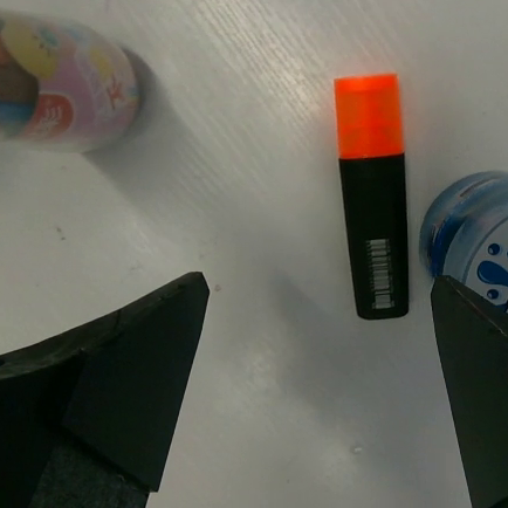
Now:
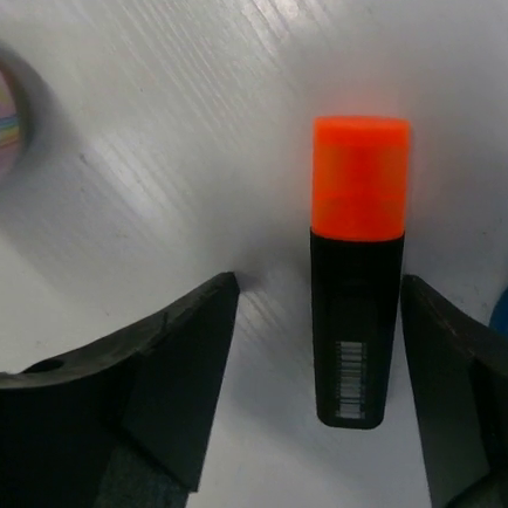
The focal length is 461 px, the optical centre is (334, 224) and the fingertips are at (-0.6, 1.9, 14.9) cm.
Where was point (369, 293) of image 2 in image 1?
[385, 196]
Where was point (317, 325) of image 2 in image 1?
[350, 232]
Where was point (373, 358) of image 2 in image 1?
[395, 247]
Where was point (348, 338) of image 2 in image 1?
[374, 236]
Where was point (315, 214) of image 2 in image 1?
[340, 144]
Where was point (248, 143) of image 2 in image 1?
[291, 102]
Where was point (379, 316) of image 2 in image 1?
[395, 209]
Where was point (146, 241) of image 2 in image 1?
[220, 179]
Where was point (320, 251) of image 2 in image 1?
[346, 169]
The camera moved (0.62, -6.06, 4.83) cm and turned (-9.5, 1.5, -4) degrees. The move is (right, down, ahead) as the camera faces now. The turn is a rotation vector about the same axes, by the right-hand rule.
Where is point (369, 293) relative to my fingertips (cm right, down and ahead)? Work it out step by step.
Same point in image 1: (385, 196)
Lens distortion: small
Corrected for the turn = (385, 196) rotated by (9.5, -1.5, 4) degrees = (378, 121)
Parallax in y = 121 - 293 = -172 px
Pixels from centre = 121 - 224 = -103 px
Depth = (focal length * move down - pixels from centre * move ahead) / parallax = (461 * (-6.06) - (-103) * 4.83) / (-172) = (-2793.66 - (-497.49)) / (-172) = -2296.17 / (-172) = 13.3 cm
Right of the camera = (x - centre x) * depth / focal length = (369 - 334) * 13.3 / 461 = 1.0 cm
Down from the camera = (y - centre y) * depth / focal length = (293 - 224) * 13.3 / 461 = 2.0 cm
Offset = (right, down, depth) - fingertips = (1.0, 2.0, 13.3) - (-0.6, 1.9, 14.9) = (1.6, 0.1, -1.6) cm
Is that point where the fingertips would close? maybe
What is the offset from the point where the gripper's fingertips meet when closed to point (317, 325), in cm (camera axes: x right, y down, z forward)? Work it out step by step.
Same point in image 1: (350, 232)
Lens distortion: small
Corrected for the turn = (350, 232) rotated by (9.5, -1.5, 4) degrees = (340, 156)
Parallax in y = 156 - 325 = -169 px
Pixels from centre = 156 - 224 = -68 px
Depth = (focal length * move down - pixels from centre * move ahead) / parallax = (461 * (-6.06) - (-68) * 4.83) / (-169) = (-2793.66 - (-328.44)) / (-169) = -2465.22 / (-169) = 14.6 cm
Right of the camera = (x - centre x) * depth / focal length = (317 - 334) * 14.6 / 461 = -0.5 cm
Down from the camera = (y - centre y) * depth / focal length = (325 - 224) * 14.6 / 461 = 3.2 cm
Offset = (right, down, depth) - fingertips = (-0.5, 3.2, 14.6) - (-0.6, 1.9, 14.9) = (0.1, 1.3, -0.3) cm
Is that point where the fingertips would close? yes
